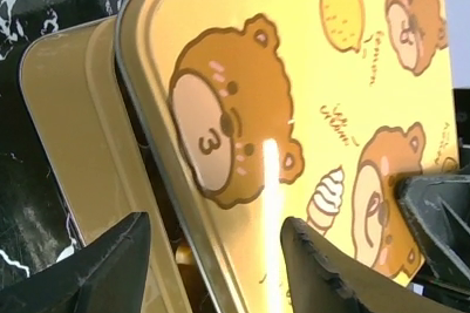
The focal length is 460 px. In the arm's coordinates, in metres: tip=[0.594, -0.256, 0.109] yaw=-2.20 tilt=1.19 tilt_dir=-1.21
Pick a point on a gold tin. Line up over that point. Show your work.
Gold tin: at (68, 73)
Going straight down, the gripper lands at: (213, 225)
Offset right in the image ≈ -0.020 m
Offset up in the image ≈ 0.052 m
Image right, in the arm's axes = (cos(yaw), sin(yaw)) = (cos(-2.20), sin(-2.20)) = (-0.589, -0.808)
Image up, in the arm's axes = (-sin(yaw), cos(yaw)) = (0.808, -0.589)
Move = offset right × image right + offset up × image up = -0.020 × (-0.589, -0.808) + 0.052 × (0.808, -0.589) = (0.054, -0.014) m
Goal = tip + move = (0.594, -0.256) + (0.054, -0.014) = (0.648, -0.270) m
Length of the move = √(0.054² + (-0.014)²) = 0.056 m
Lined up already (within 0.02 m)? 0.056 ≥ 0.02, so no
